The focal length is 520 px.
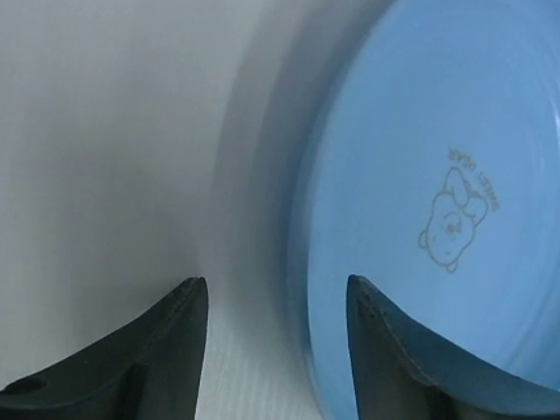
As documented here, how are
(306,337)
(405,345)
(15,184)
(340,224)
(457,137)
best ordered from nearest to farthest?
1. (405,345)
2. (15,184)
3. (306,337)
4. (340,224)
5. (457,137)

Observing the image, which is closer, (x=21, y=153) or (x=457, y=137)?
(x=21, y=153)

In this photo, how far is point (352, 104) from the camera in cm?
15.9

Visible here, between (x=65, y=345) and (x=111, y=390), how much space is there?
6.8cm

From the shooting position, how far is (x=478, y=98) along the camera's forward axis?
0.201m

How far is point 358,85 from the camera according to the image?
0.157 meters

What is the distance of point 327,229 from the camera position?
0.165m

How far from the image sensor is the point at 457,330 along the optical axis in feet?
0.721

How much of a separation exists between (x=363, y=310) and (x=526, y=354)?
16.4 centimetres

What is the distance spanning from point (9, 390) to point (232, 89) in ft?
0.327

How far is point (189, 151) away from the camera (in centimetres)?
14.2

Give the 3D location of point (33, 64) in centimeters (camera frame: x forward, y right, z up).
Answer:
(11.6, -5.6, 3.3)

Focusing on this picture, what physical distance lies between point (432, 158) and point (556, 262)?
102mm

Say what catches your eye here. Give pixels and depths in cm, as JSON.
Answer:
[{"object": "plate", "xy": [475, 183], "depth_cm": 21.1}]

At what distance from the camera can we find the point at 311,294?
146 mm

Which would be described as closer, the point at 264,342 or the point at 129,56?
the point at 129,56

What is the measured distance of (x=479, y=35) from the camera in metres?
0.189

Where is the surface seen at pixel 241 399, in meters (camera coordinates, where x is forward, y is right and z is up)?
(0.165, -0.012, -0.061)
